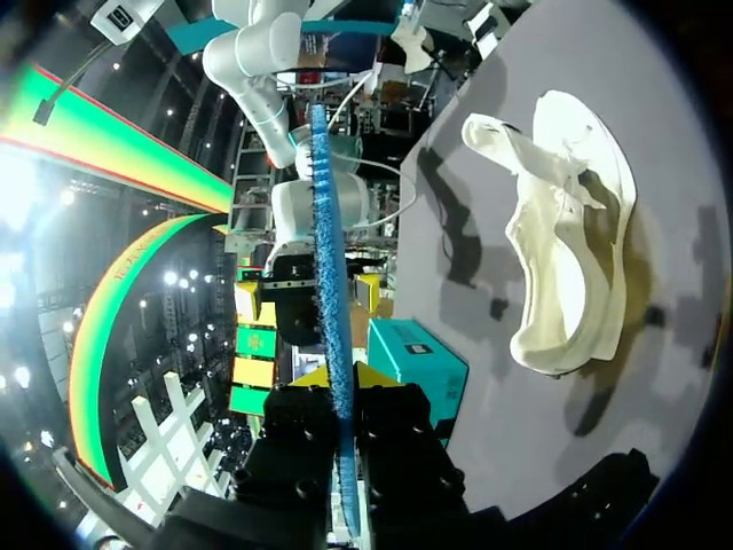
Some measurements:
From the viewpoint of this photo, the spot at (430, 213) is 0.66 meters away.
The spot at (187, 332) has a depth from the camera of 4.87 meters.
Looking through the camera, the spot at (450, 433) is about 0.41 meters away.
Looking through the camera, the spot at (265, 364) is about 6.04 meters away.
